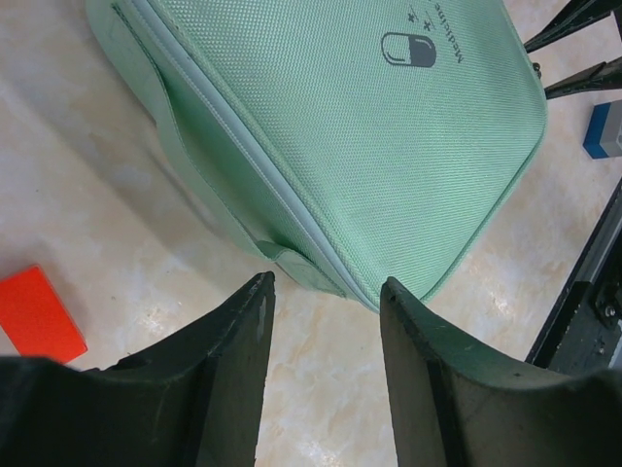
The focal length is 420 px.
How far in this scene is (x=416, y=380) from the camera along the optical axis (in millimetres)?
84

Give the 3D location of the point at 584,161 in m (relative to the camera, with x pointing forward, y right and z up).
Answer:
(0.521, 0.350, 0.092)

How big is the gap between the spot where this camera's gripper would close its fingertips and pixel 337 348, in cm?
19.7

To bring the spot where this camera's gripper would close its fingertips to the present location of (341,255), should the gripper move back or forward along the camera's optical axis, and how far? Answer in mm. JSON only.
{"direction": "forward", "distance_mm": 50}

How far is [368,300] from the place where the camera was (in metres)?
0.210

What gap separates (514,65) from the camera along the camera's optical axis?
0.273 metres

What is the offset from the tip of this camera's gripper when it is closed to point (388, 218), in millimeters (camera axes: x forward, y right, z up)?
(68, 36, 27)

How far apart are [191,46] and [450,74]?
0.148m

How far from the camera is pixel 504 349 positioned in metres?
0.444

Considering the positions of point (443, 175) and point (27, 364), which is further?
point (443, 175)

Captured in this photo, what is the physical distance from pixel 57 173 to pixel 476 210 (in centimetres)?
24.4

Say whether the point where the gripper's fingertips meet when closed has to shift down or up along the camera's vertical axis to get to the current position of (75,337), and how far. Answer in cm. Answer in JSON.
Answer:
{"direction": "down", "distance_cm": 3.4}

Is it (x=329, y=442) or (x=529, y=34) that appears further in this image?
(x=529, y=34)

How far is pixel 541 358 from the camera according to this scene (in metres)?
0.486

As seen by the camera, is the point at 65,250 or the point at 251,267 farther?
the point at 251,267

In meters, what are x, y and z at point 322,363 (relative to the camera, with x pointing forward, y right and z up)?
(0.324, 0.009, -0.100)

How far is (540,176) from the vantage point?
1.544 ft

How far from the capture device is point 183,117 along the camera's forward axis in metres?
0.193

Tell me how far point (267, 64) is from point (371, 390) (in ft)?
0.901

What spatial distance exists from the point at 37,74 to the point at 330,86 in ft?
0.521

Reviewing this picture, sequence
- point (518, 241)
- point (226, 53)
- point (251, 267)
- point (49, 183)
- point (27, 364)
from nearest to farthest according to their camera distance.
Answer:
1. point (27, 364)
2. point (226, 53)
3. point (49, 183)
4. point (251, 267)
5. point (518, 241)

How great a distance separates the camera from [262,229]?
0.222 meters

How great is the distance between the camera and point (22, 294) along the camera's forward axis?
205mm

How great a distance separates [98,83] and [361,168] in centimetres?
15.9

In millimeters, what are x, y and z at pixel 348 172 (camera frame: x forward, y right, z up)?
(202, 18, 29)

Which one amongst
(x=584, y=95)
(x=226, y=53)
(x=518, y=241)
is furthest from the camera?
(x=584, y=95)

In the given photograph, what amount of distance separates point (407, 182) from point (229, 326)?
0.503ft
